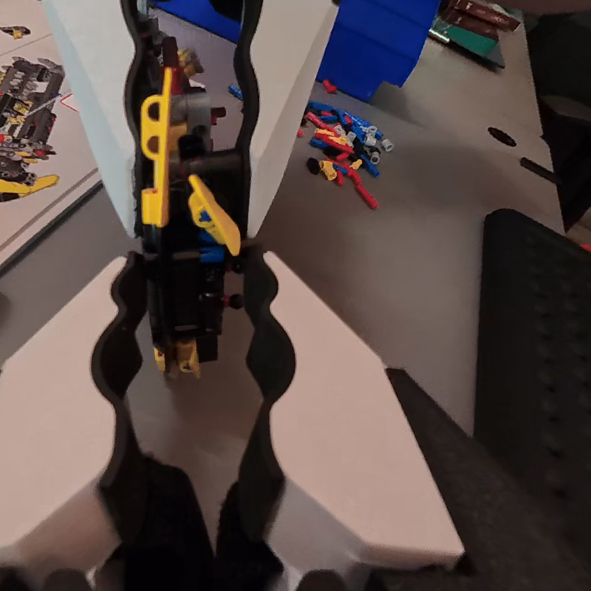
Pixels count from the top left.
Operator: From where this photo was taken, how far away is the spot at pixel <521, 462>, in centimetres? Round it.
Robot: about 24 cm
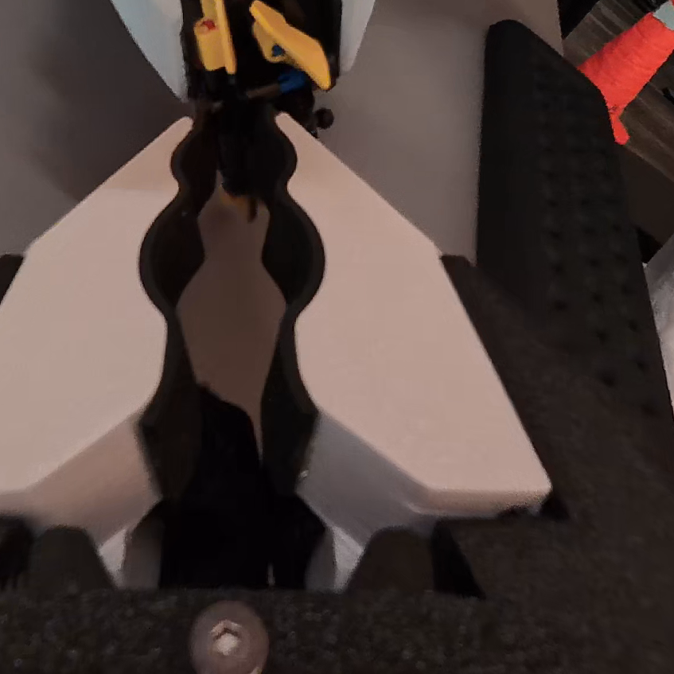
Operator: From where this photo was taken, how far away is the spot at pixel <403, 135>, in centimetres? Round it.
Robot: about 31 cm
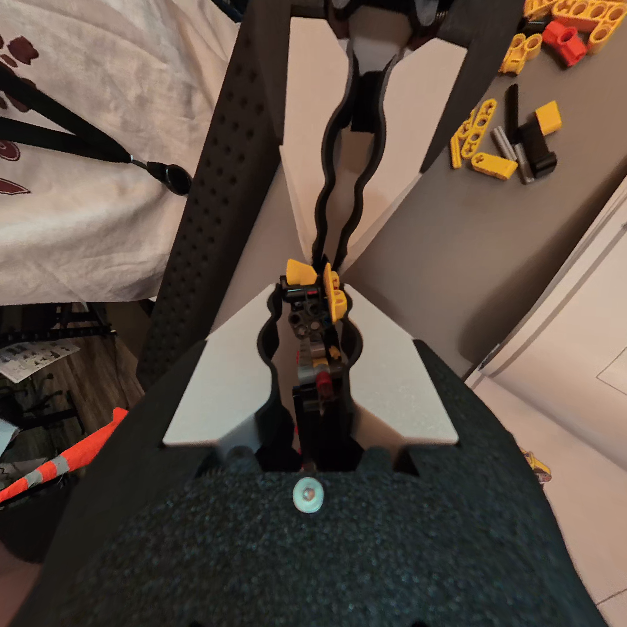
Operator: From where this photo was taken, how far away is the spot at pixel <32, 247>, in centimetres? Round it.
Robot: about 23 cm
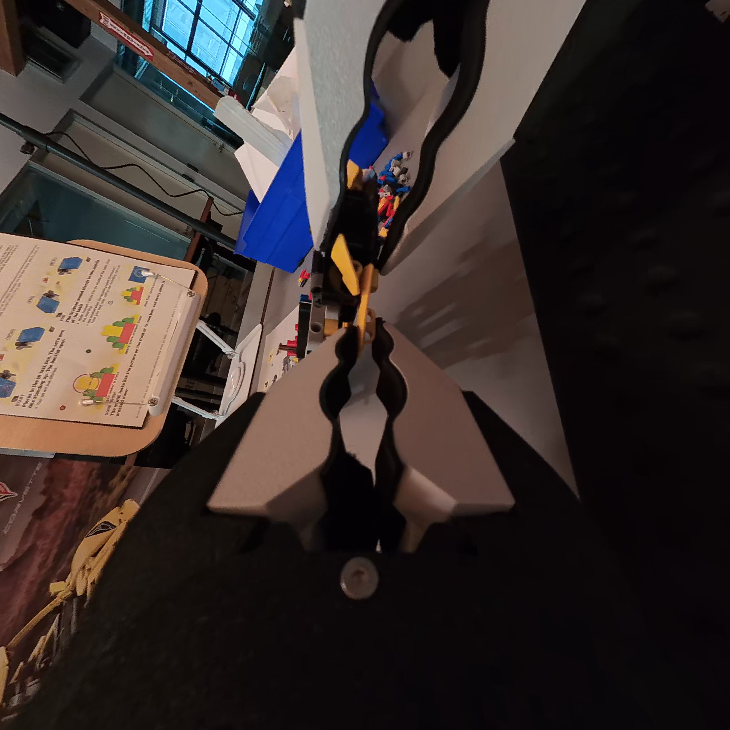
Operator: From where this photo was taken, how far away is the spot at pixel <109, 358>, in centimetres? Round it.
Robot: about 46 cm
